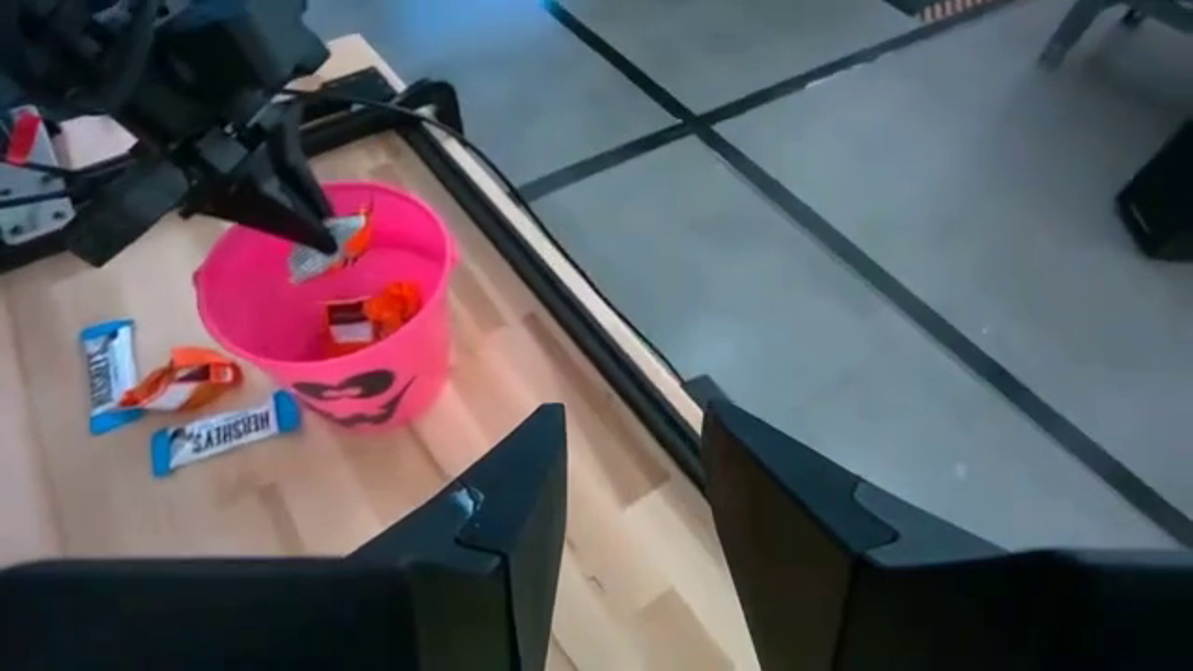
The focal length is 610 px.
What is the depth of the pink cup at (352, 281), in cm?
38.6
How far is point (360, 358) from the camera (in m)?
0.335
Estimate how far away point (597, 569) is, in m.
0.378
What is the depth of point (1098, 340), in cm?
154.6
